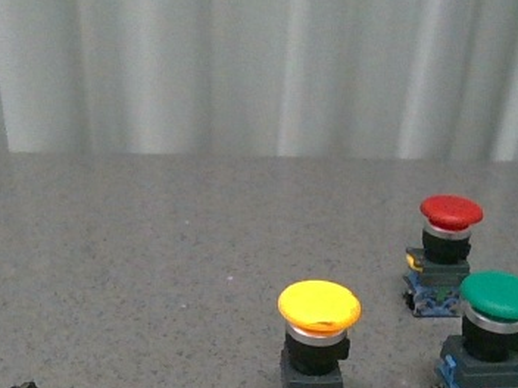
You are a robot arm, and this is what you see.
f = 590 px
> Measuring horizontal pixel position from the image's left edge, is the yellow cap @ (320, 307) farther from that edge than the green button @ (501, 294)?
no
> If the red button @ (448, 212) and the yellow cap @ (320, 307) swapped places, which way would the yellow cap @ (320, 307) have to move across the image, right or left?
right
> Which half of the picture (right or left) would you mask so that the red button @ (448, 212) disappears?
right
